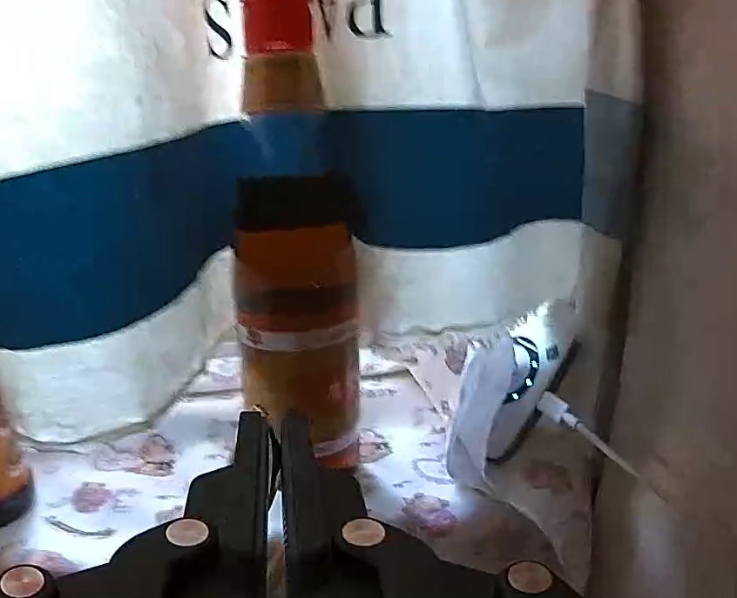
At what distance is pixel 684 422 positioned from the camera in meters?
0.225

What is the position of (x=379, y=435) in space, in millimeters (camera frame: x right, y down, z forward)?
(8, 85, 327)

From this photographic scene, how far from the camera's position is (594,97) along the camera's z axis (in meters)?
0.233

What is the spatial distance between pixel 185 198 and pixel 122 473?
16.7 cm

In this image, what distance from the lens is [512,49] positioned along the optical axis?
0.247 meters

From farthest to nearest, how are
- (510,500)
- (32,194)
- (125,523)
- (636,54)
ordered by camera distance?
(510,500)
(125,523)
(636,54)
(32,194)

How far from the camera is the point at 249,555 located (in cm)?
7.6

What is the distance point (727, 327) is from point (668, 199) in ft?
0.214

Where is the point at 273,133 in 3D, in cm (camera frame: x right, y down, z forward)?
(-4.2, -7.6, 23.5)

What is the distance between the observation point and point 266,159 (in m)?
0.238

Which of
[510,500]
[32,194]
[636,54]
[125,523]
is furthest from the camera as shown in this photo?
[510,500]

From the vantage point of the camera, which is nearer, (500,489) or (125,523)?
(125,523)

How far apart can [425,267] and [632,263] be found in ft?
0.359

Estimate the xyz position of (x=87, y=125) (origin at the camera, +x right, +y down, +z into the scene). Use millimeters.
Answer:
(-94, -60, 158)

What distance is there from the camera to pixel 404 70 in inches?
8.51

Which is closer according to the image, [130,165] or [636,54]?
[130,165]

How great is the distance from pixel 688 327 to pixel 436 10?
7.21 inches

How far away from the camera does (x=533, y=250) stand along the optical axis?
0.283m

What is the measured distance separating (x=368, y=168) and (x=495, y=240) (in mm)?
72

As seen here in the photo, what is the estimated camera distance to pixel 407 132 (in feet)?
0.743

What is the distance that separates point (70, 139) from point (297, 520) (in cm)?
14.6

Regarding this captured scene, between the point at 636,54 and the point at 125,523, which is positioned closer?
the point at 636,54

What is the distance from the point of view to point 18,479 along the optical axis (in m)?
0.222
